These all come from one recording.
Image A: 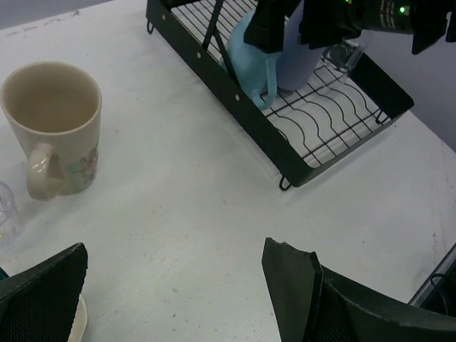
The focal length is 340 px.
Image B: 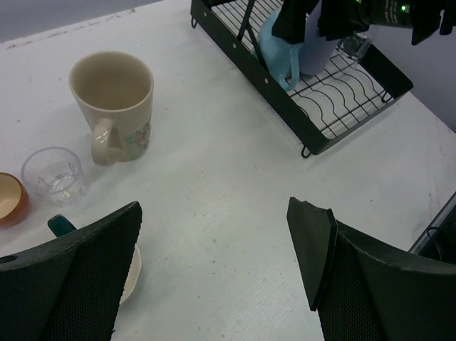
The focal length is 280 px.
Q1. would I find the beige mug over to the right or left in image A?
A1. left

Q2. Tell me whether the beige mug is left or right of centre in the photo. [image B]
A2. left

